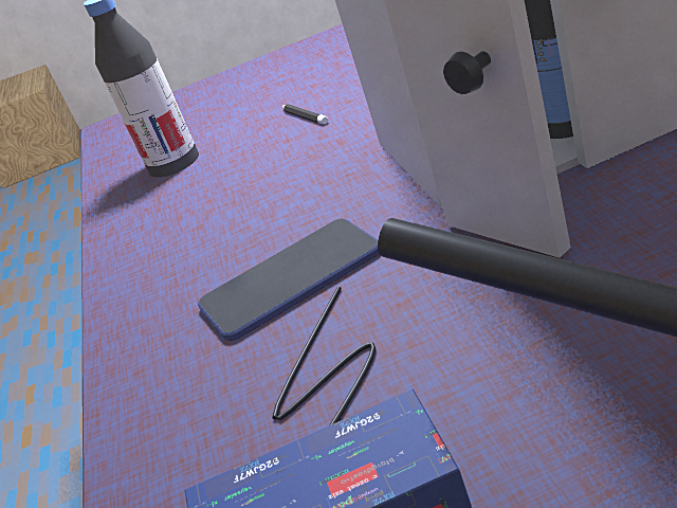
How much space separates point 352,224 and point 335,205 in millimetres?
59

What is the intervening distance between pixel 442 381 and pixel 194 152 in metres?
0.519

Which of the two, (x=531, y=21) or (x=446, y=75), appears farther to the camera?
(x=531, y=21)

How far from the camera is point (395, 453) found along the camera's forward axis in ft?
1.377

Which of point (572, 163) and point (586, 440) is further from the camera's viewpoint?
point (572, 163)

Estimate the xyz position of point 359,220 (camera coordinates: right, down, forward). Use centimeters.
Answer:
(1.8, -3.0, 75.1)

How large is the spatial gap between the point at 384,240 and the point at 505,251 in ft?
0.213

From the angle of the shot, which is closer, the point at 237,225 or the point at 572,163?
the point at 572,163

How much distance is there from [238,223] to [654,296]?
1.631ft

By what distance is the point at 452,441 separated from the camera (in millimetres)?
507

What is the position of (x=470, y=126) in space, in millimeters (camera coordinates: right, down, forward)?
(94, -91, 605)

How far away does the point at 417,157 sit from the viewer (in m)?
0.733

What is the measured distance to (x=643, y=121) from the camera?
0.697 m

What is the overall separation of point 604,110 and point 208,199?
1.329 ft

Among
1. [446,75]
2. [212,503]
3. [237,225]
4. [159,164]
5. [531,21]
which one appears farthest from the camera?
[159,164]

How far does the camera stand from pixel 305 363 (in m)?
0.610

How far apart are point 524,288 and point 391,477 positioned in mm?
112

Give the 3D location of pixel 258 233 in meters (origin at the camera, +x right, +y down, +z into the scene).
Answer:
(-0.074, -0.019, 0.788)

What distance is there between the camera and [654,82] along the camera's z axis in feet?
2.240

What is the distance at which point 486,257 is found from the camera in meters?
0.420

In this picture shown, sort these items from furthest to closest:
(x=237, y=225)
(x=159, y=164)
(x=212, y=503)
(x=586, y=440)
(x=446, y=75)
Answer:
(x=159, y=164) → (x=237, y=225) → (x=446, y=75) → (x=586, y=440) → (x=212, y=503)

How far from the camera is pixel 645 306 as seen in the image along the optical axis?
382mm

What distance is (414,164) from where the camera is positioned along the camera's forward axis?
75.7 cm
